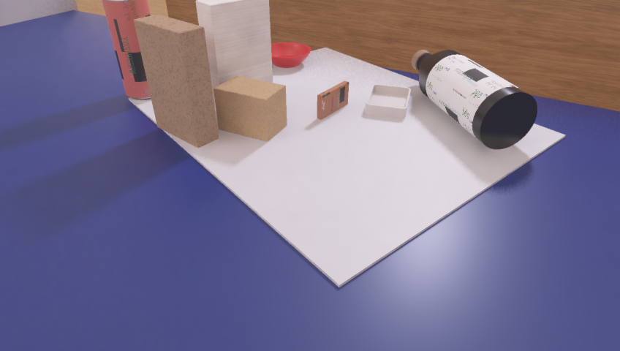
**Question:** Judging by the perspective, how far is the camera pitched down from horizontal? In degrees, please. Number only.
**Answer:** 34

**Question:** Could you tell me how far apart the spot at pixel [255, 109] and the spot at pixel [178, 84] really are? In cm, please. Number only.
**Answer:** 8

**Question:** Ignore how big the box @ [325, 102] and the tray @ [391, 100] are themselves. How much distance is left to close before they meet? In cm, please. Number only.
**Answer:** 3

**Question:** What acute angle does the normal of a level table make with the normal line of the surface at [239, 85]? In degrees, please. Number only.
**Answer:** 0

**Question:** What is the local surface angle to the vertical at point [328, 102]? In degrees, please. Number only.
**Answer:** 0

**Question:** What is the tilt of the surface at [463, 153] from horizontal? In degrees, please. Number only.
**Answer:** 0

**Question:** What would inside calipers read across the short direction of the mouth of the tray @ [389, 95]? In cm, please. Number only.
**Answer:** 5

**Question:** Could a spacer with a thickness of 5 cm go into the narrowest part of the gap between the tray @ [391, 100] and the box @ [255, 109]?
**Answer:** yes

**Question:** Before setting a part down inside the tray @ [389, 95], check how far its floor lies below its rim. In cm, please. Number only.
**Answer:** 1

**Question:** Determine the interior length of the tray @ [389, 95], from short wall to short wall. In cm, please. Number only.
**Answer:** 7

